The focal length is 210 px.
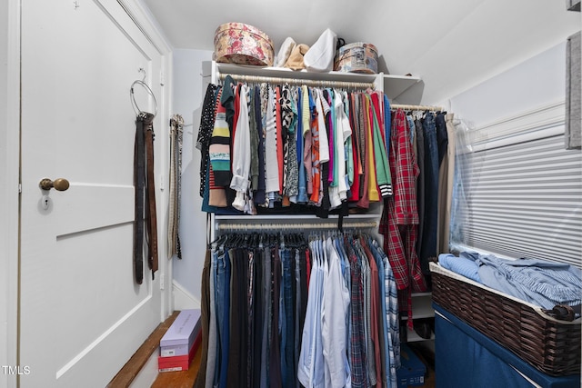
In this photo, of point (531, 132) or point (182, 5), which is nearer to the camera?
point (531, 132)

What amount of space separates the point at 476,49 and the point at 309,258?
137 centimetres

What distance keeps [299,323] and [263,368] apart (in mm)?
265

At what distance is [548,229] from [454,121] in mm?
672

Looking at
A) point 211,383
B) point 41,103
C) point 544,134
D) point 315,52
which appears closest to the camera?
point 41,103

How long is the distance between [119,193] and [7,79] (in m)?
0.55

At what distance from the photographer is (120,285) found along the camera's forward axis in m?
1.03

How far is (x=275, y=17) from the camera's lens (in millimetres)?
1304

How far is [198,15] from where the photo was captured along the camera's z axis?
1.30m

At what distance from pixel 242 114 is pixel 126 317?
47.4 inches

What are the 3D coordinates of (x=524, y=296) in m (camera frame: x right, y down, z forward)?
(0.72, 0.32, 0.63)

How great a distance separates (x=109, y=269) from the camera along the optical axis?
0.97 meters

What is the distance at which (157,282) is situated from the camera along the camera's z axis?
137 cm

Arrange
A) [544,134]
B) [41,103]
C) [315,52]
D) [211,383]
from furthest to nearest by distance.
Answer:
[315,52] > [211,383] > [544,134] > [41,103]

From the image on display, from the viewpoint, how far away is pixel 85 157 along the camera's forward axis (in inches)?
32.9

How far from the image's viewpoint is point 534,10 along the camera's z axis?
82 cm

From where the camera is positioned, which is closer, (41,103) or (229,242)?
(41,103)

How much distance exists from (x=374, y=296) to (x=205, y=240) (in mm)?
1218

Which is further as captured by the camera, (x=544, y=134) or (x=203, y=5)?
(x=203, y=5)

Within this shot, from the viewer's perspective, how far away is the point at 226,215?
3.86 feet

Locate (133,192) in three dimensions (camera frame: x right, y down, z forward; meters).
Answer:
(-0.87, -0.01, 1.14)

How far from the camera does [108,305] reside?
3.12ft

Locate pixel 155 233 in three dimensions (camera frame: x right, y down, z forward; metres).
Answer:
(-0.81, 0.23, 1.23)
